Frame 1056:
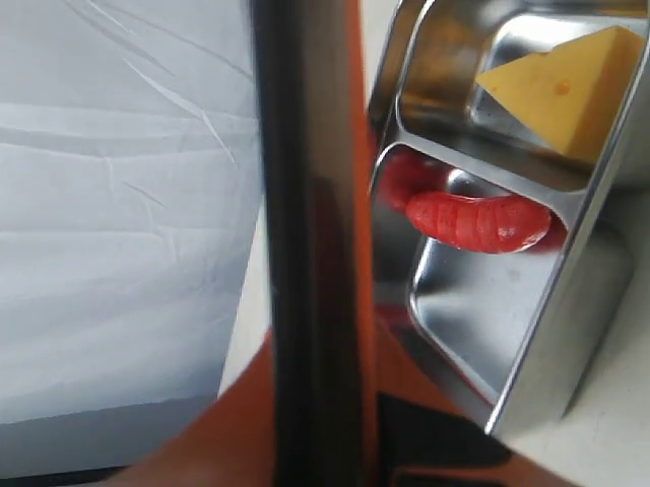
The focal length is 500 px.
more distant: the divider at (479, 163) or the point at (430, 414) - The divider at (479, 163)
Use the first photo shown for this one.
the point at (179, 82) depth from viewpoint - 0.594 metres
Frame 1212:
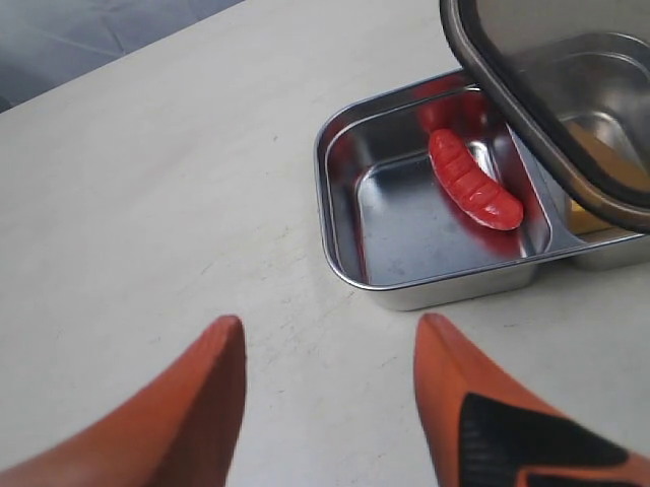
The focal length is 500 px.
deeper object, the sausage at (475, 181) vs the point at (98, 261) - The point at (98, 261)
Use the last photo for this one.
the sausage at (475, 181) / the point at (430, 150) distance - 0.046 metres
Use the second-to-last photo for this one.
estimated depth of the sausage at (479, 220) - 0.249 metres
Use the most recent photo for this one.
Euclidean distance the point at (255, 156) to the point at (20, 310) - 0.247 metres
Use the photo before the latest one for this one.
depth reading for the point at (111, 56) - 0.555 metres
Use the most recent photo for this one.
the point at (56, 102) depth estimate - 0.612 metres
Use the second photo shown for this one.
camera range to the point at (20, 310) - 0.445 metres
